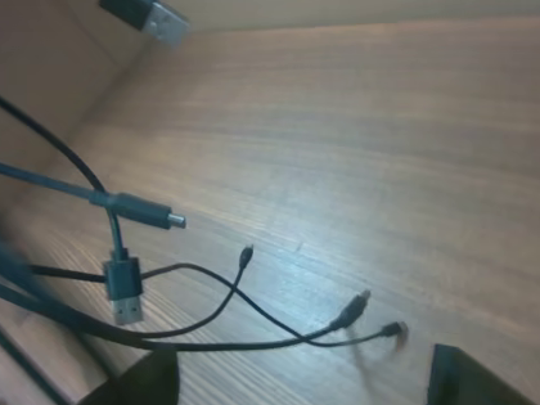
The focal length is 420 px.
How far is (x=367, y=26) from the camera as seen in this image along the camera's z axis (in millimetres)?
644

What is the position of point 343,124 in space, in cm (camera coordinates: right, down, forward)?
(9.9, -10.4, 54.9)

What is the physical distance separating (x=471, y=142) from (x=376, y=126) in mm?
122

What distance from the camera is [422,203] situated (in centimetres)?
42.3

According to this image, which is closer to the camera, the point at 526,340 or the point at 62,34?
the point at 526,340

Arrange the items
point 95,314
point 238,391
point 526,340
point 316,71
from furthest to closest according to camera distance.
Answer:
1. point 316,71
2. point 95,314
3. point 238,391
4. point 526,340

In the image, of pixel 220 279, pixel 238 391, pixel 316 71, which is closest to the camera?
pixel 238 391

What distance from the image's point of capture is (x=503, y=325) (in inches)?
12.67

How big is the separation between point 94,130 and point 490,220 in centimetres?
82.3

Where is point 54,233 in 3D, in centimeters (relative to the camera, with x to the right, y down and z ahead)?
(-37.8, 5.5, 77.3)

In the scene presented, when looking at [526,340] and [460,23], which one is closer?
[526,340]

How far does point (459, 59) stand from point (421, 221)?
23.5cm

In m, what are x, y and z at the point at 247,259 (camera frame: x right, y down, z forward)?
(-0.026, 0.068, 0.506)

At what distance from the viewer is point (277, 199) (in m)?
0.535

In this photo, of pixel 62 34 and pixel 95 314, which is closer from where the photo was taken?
pixel 95 314

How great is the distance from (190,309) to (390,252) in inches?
9.82

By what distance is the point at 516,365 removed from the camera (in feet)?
0.991

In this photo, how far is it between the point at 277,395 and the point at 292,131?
0.350 meters

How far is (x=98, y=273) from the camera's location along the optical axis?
0.645 meters

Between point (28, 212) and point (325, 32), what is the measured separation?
0.669 m

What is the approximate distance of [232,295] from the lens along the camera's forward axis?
1.601 feet

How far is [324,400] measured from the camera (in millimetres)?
366

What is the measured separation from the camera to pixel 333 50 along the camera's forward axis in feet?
2.136
